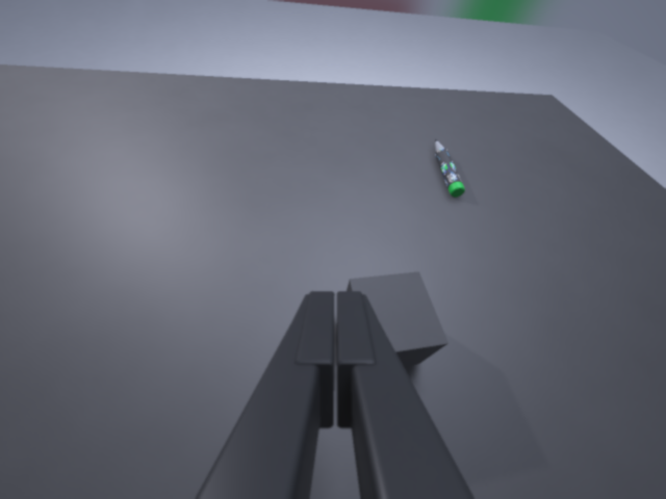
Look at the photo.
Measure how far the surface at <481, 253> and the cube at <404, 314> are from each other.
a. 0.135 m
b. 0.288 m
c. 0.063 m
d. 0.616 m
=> a
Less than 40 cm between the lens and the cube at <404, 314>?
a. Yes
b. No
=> a
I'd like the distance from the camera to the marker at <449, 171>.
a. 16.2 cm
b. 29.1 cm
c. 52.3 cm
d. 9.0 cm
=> b
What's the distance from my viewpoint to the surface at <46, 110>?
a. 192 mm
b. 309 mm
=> b
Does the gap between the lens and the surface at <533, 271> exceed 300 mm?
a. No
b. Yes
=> a
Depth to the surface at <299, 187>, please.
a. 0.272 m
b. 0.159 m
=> a
